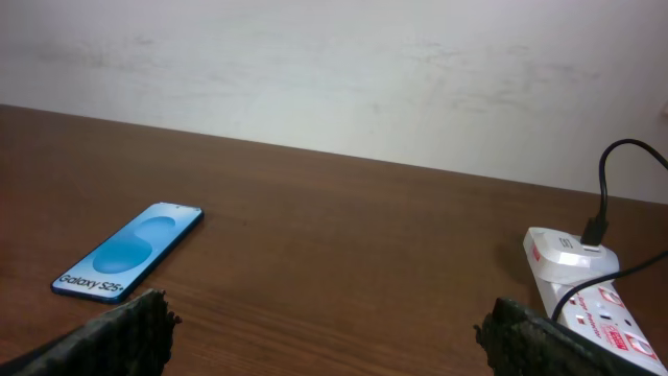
Question: Switching this landscape shot to portrait by rotating it 90 degrees to the right, is the white adapter above or below the phone?
Answer: Below

Question: If the image were mirrored left-to-right, which side would the phone be on relative to the white adapter, left or right?
Answer: Right

